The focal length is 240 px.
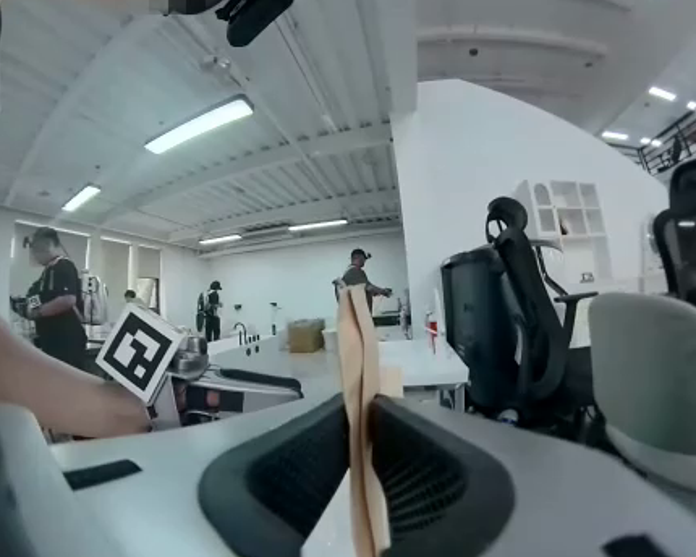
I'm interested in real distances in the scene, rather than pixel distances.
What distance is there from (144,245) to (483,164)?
6.242m

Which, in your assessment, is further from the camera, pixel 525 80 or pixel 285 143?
pixel 525 80

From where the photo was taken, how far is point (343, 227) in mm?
4855

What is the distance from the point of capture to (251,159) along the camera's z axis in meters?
2.662

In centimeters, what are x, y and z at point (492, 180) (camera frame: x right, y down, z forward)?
(161.0, -110.0, 236.5)

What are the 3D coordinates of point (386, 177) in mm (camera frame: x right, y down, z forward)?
(569, -1539, 3518)

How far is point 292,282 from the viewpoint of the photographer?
4961mm

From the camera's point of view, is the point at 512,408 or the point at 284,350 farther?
the point at 284,350

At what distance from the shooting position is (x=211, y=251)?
503.3 centimetres

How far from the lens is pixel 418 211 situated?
1805 mm

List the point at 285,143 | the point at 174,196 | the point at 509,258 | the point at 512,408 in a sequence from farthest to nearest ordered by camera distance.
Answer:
the point at 174,196 > the point at 285,143 > the point at 512,408 > the point at 509,258

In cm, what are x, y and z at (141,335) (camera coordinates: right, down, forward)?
(-18.2, 5.0, 17.8)

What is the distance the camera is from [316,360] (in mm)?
4315

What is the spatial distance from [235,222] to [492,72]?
22.259 ft

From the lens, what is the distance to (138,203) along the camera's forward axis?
10.555 feet

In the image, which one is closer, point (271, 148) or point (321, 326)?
point (271, 148)

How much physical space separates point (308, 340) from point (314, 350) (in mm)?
246

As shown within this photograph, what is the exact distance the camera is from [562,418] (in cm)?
81.6

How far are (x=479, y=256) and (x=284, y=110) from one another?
214.8 cm

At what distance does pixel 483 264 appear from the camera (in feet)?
3.971

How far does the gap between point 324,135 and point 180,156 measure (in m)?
1.783

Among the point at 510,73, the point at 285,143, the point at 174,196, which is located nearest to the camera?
the point at 285,143

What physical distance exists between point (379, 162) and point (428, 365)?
9.354ft
